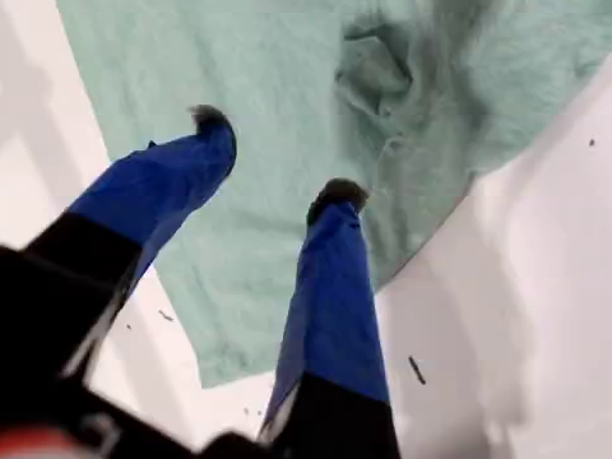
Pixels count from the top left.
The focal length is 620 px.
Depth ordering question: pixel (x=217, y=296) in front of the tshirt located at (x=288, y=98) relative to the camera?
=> No
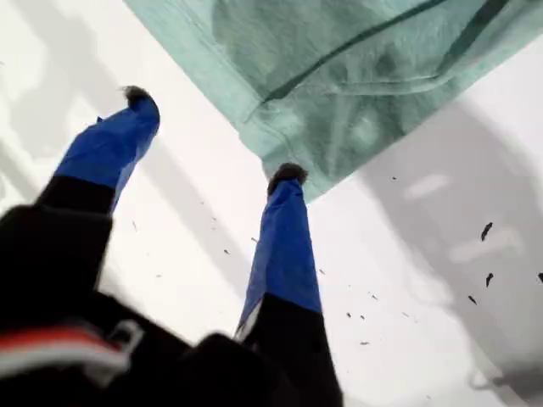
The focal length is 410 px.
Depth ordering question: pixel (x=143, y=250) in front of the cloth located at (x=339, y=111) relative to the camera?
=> No
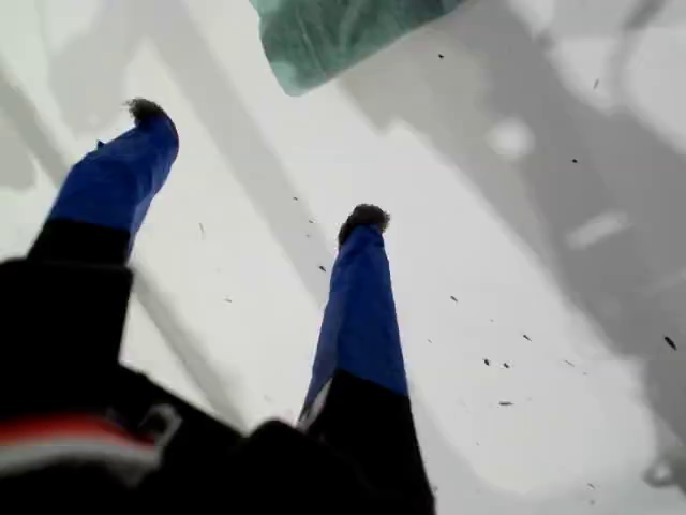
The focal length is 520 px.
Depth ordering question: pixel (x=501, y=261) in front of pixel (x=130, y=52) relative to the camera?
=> Yes
